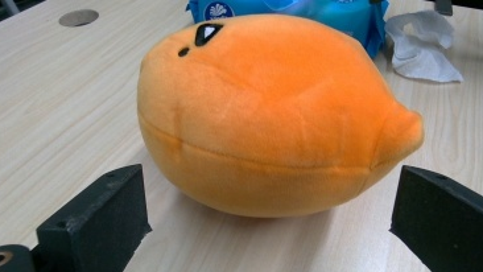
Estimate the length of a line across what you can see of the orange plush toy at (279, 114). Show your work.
Real size ≈ 12.6 cm
Edge pixels: (140, 125), (402, 106)
Apparent size = √((402 − 140)² + (125 − 106)²) = 263 px
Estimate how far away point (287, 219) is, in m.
0.193
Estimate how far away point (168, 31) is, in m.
0.351
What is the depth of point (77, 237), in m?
0.061
